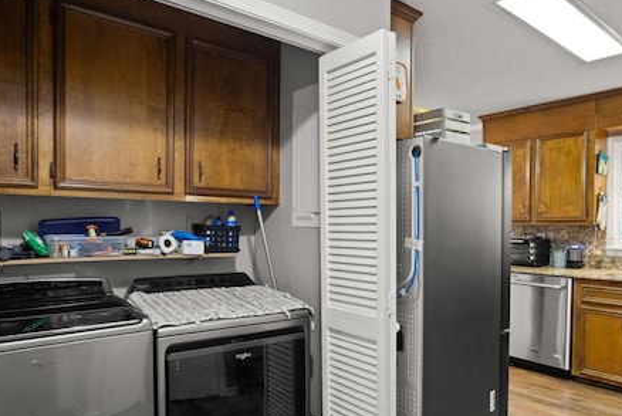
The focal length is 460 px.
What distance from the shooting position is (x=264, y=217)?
271 cm

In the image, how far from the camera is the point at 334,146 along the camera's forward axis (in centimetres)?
196

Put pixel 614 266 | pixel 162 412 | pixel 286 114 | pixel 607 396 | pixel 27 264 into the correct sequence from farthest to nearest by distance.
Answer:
pixel 614 266 > pixel 607 396 > pixel 286 114 > pixel 27 264 > pixel 162 412

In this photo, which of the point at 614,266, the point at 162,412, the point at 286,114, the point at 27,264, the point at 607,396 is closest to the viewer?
the point at 162,412

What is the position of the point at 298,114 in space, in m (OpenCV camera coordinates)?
(-0.05, -0.48, 2.45)

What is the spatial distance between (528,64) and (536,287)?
5.89ft

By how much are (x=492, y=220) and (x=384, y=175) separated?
116cm

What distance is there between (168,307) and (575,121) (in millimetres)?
3714

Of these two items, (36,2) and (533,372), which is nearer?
(36,2)

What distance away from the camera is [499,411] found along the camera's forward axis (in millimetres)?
2630

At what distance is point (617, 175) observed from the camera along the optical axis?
13.2ft

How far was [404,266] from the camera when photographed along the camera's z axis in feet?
7.48

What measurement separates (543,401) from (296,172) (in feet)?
8.02

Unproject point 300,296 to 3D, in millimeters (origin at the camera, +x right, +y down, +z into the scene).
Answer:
(-47, 453, 2375)

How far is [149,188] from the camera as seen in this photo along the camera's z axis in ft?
7.25

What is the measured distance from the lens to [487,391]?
2.54 m

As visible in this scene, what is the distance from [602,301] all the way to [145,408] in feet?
10.8

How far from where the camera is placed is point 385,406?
5.67 ft

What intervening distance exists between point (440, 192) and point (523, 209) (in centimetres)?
244

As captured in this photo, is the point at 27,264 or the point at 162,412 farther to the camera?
the point at 27,264

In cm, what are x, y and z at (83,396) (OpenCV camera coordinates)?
(-76, 64, 162)

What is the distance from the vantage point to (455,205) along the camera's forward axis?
92.5 inches
